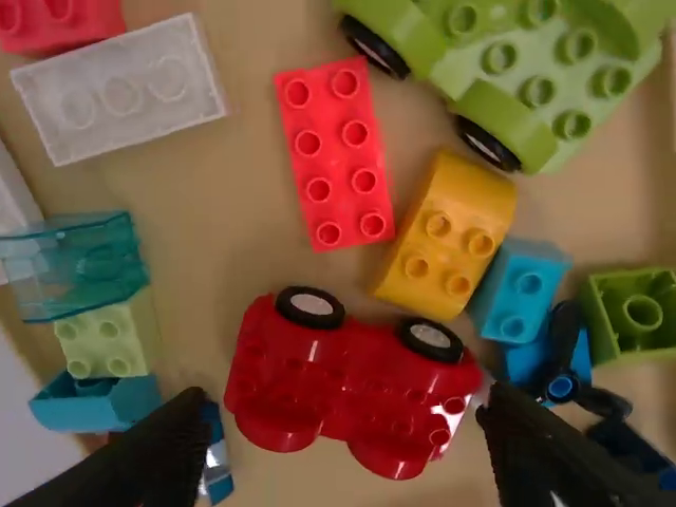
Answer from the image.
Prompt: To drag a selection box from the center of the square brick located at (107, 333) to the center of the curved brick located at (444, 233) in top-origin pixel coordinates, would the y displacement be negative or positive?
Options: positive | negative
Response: negative

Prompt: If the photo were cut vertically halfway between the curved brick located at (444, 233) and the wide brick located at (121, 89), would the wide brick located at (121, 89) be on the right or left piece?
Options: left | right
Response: left

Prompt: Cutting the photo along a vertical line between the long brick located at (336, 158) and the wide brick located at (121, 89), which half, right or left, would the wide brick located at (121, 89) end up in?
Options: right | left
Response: left

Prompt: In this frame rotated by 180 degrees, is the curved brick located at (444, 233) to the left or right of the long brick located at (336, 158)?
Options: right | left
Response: left

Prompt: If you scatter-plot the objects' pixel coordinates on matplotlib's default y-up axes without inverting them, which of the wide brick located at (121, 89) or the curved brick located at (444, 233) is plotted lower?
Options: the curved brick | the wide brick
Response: the wide brick

